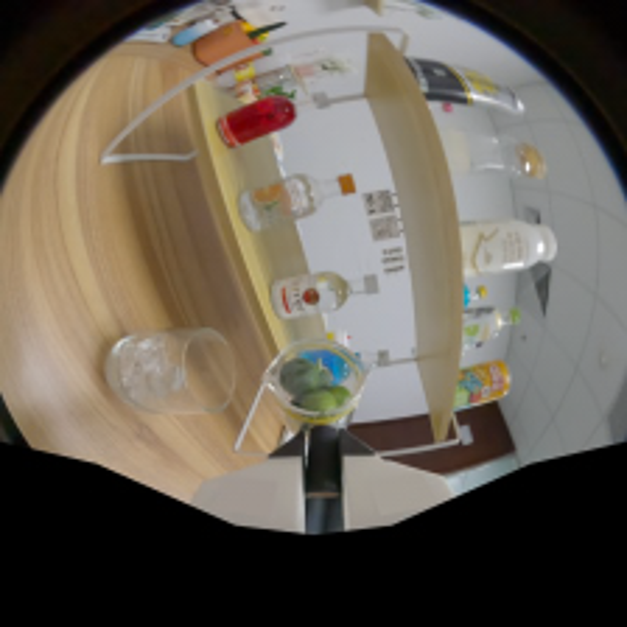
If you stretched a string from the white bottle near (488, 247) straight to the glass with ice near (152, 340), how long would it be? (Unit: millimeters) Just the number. 279
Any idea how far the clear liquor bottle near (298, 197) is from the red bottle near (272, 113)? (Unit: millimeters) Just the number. 82
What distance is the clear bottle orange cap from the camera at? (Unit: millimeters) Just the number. 178
